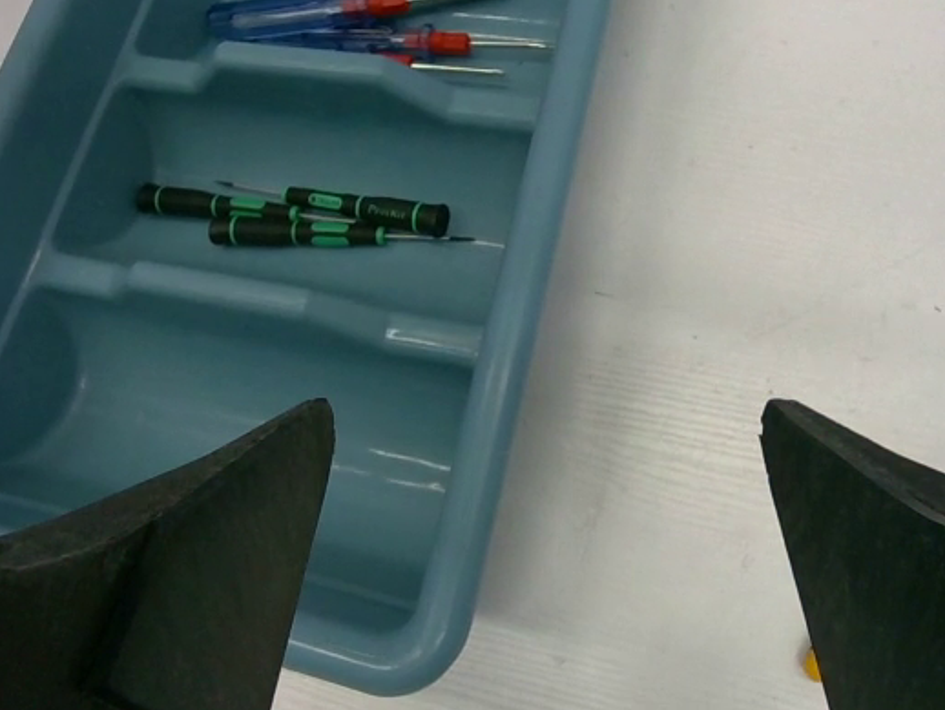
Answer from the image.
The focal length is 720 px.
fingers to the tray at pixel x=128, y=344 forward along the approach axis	15.8 centimeters
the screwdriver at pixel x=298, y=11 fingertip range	35.5 centimeters
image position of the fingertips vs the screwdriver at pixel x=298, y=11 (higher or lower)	lower
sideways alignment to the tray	left 22.2 centimeters
